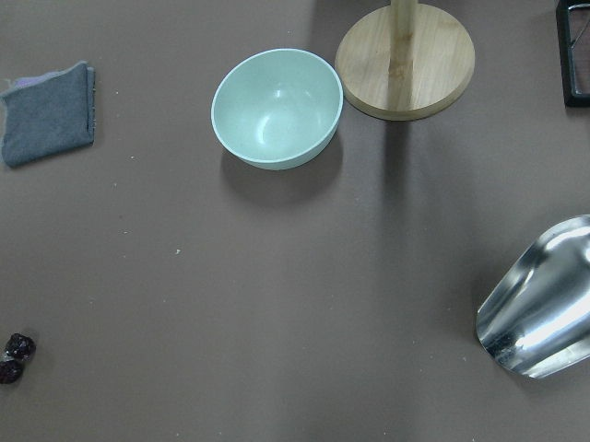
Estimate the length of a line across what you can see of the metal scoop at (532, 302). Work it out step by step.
Real span ≈ 10.6 cm
Opposite edges: (532, 243), (532, 377)
Span in pixels = 377 - 243 = 134 px
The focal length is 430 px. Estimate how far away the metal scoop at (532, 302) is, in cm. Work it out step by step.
Distance from the camera = focal length × real span / span in pixels = 430 × 10.6 / 134 = 34.0 cm
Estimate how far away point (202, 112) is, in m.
0.506
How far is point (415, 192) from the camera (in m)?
0.422
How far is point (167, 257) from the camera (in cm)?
45.1
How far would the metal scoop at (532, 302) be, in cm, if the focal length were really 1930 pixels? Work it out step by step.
Distance from the camera = focal length × real span / span in pixels = 1930 × 10.6 / 134 = 152.7 cm
